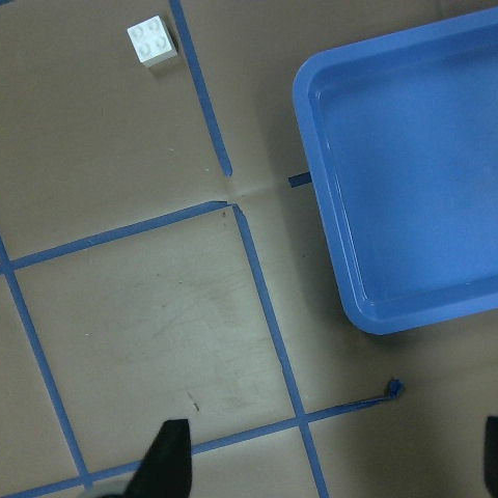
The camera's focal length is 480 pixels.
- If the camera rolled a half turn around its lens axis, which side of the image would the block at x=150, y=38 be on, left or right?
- Right
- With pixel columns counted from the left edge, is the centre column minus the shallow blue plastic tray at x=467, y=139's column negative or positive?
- Negative
